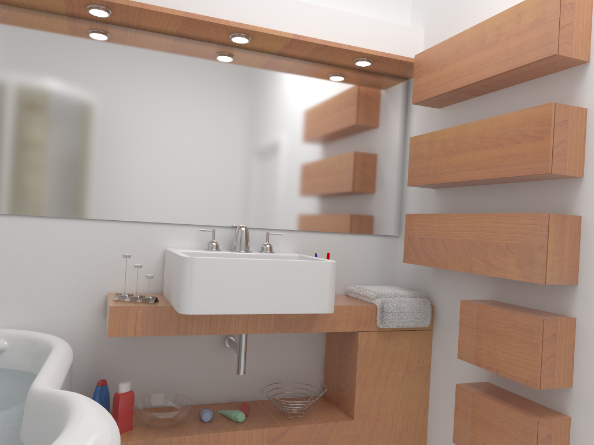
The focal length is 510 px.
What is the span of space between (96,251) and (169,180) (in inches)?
18.0

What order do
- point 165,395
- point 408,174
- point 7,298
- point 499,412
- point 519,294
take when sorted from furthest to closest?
point 408,174
point 165,395
point 7,298
point 519,294
point 499,412

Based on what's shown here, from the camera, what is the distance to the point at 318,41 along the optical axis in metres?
2.41

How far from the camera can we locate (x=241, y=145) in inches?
101

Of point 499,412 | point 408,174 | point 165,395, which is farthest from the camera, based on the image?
point 408,174

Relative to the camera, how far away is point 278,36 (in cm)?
236

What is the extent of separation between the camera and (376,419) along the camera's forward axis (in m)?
2.45

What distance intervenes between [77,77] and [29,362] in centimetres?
122

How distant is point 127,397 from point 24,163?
1.09 m

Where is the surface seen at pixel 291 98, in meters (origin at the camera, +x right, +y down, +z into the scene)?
(-0.03, -0.64, 2.65)

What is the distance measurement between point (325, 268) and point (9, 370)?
1.32 m

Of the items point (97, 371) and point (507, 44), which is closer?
point (507, 44)

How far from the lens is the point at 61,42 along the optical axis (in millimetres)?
2254

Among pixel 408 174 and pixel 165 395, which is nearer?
pixel 165 395

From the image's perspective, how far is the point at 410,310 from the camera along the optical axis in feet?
8.11

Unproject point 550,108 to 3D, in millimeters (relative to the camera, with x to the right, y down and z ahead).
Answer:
(872, -395, 1772)

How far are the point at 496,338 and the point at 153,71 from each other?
1880 mm

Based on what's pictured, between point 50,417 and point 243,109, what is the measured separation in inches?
66.9

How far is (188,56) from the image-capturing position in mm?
2457

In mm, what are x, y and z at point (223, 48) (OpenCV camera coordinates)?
(-362, -850, 2516)

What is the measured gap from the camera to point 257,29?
90.8 inches

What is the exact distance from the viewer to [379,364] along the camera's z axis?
246 cm

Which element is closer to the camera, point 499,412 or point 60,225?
point 499,412
